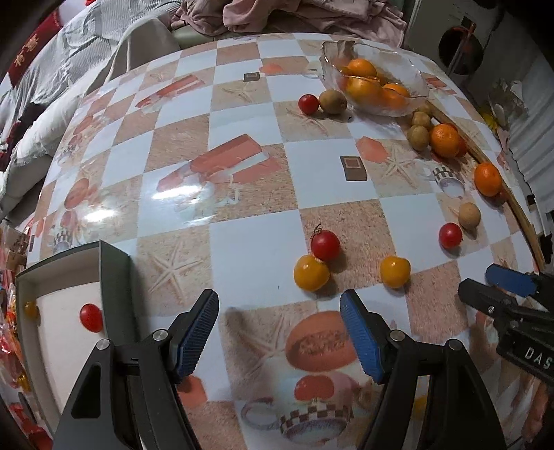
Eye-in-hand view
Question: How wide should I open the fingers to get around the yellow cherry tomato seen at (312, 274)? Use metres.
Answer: about 0.021 metres

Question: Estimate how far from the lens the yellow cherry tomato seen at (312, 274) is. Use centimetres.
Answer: about 12.1 centimetres

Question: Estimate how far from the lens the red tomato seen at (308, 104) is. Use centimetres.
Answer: about 17.2 centimetres

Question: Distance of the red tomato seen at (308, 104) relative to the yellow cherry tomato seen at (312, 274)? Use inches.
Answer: about 6.1 inches

